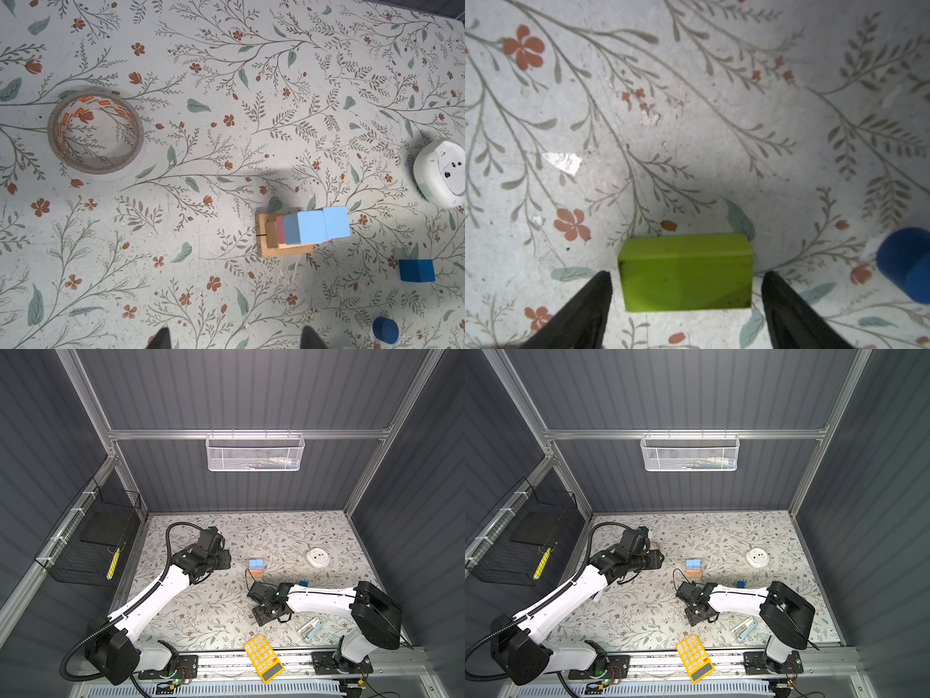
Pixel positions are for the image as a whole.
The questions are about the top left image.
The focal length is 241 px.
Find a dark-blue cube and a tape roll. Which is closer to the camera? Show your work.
Dark-blue cube: at (416, 269), depth ≈ 34.6 cm
Tape roll: at (95, 133), depth ≈ 27.7 cm
Depths: 27.7 < 34.6
Answer: tape roll
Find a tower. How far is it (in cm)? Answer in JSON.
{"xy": [300, 232], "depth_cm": 23.0}
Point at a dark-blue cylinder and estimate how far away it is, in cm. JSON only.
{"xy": [385, 330], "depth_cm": 32.6}
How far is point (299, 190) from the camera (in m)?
0.345
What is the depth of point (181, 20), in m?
0.338
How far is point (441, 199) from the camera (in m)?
0.378
